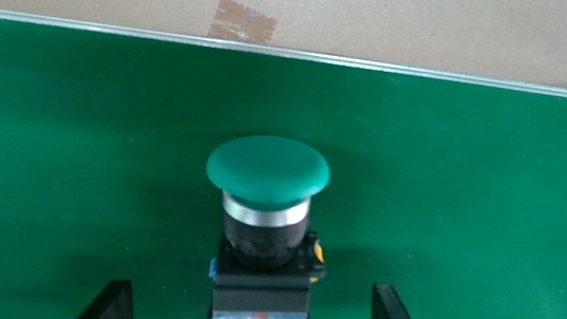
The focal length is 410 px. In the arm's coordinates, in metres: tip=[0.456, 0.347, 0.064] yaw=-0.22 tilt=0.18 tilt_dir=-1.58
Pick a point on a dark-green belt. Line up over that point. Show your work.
Dark-green belt: at (471, 206)
Going straight down, the gripper lands at: (255, 294)
Offset right in the picture ≈ 0.086 m
Offset up in the picture ≈ 0.034 m
Picture right, in the arm's axes = (cos(yaw), sin(yaw)) = (cos(-0.22), sin(-0.22)) = (0.976, -0.218)
Picture up, in the arm's axes = (-sin(yaw), cos(yaw)) = (0.218, 0.976)
Move = offset right * picture right + offset up * picture up = 0.086 * (0.976, -0.218) + 0.034 * (0.218, 0.976) = (0.091, 0.014) m
Target = tip + move = (0.456, 0.347) + (0.091, 0.014) = (0.547, 0.361) m
Length of the move = sqrt(0.091^2 + 0.014^2) = 0.092 m
Lined up before moving (within 0.02 m)? 0.092 >= 0.02, so no
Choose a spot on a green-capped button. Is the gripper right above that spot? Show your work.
Green-capped button: at (264, 239)
Going straight down, the gripper lands at: (255, 294)
Offset right in the picture ≈ 0.004 m
Offset up in the picture ≈ 0.037 m
Picture right, in the arm's axes = (cos(yaw), sin(yaw)) = (cos(-0.22), sin(-0.22)) = (0.976, -0.218)
Picture up, in the arm's axes = (-sin(yaw), cos(yaw)) = (0.218, 0.976)
Move = offset right * picture right + offset up * picture up = 0.004 * (0.976, -0.218) + 0.037 * (0.218, 0.976) = (0.012, 0.035) m
Target = tip + move = (0.456, 0.347) + (0.012, 0.035) = (0.468, 0.382) m
Length of the move = sqrt(0.012^2 + 0.035^2) = 0.037 m
Lined up (within 0.02 m)? 0.037 >= 0.02, so no
